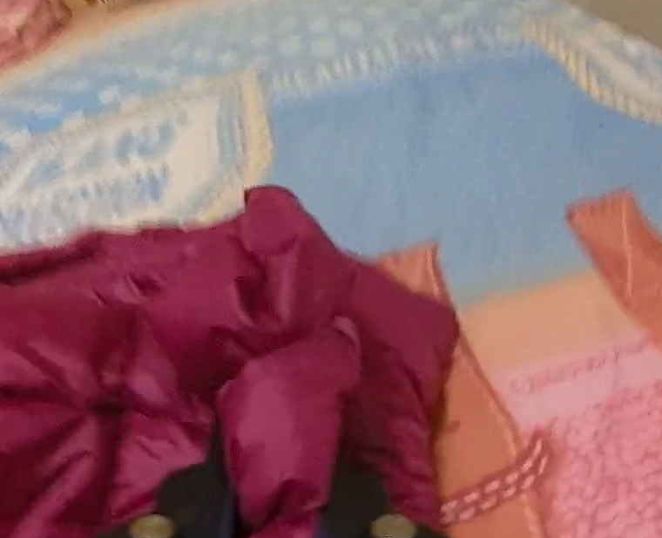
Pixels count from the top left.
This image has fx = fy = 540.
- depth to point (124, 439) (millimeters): 139
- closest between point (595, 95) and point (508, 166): point (508, 166)
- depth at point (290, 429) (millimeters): 95
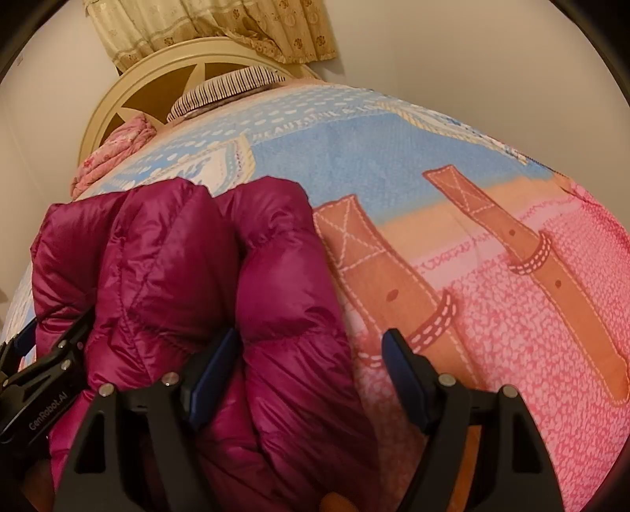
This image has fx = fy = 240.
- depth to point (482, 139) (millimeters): 288
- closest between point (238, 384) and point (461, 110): point (238, 384)
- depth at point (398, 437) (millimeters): 84
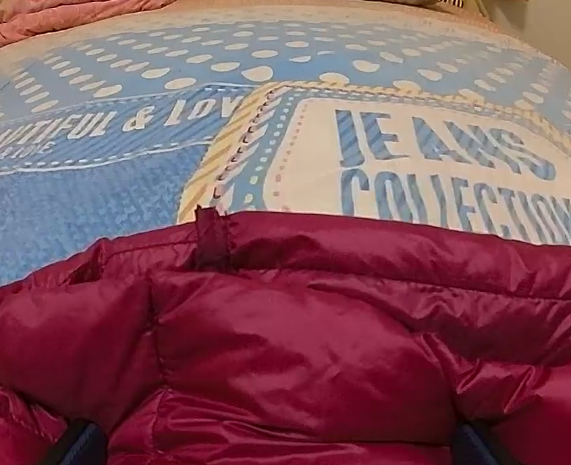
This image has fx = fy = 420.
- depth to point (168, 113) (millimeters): 306
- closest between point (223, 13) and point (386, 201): point (386, 201)
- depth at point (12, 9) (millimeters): 835
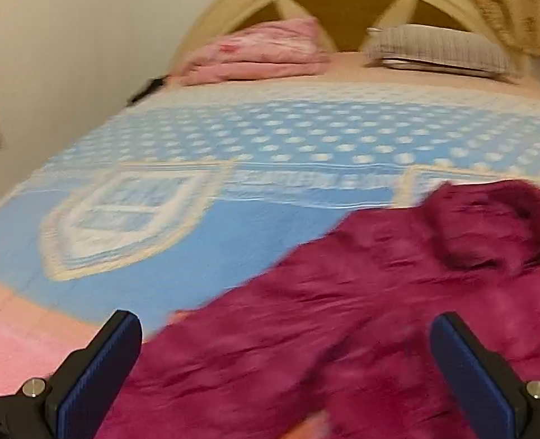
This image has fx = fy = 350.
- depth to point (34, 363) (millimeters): 295
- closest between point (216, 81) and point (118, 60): point (216, 81)
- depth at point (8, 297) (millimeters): 384
